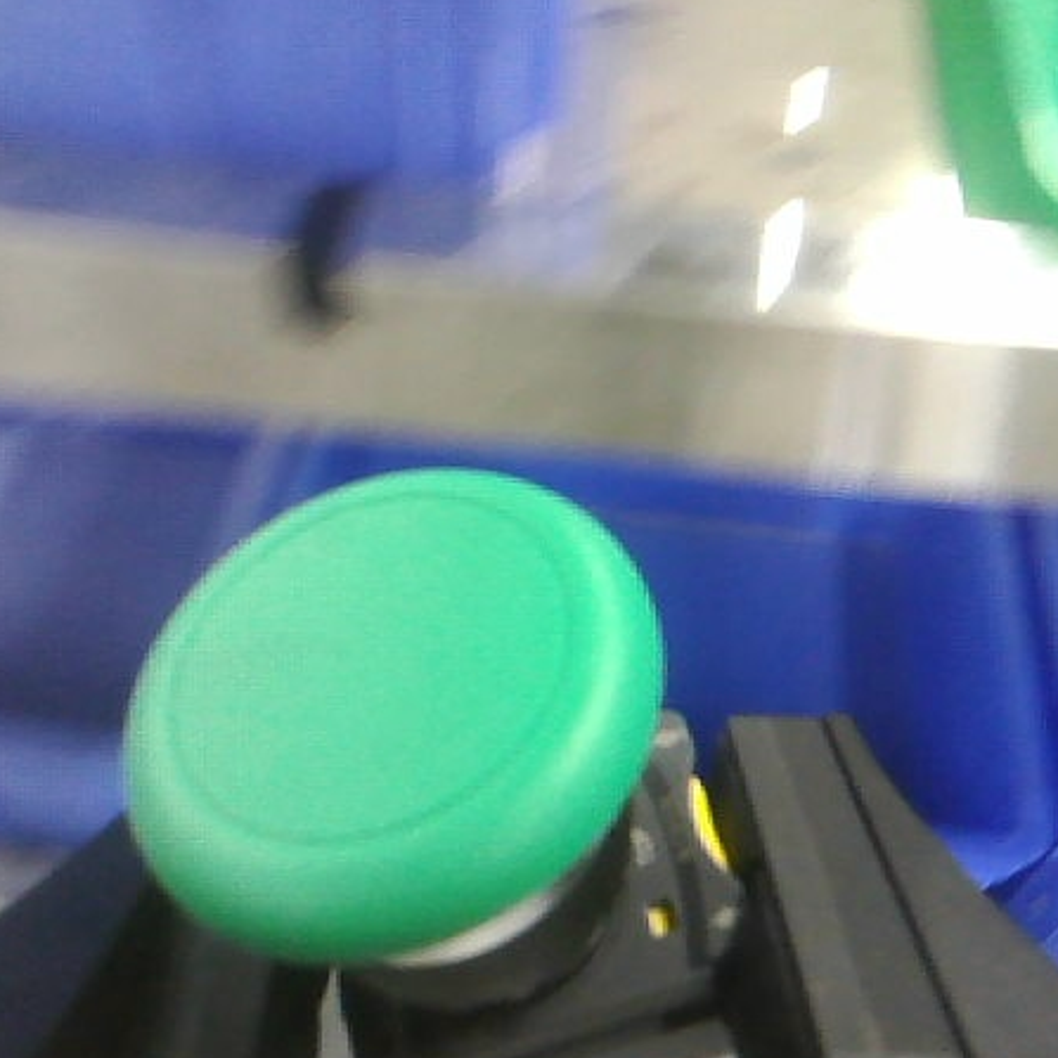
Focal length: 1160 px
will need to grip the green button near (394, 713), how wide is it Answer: 3.9cm.
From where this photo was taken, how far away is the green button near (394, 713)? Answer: 8.2cm.
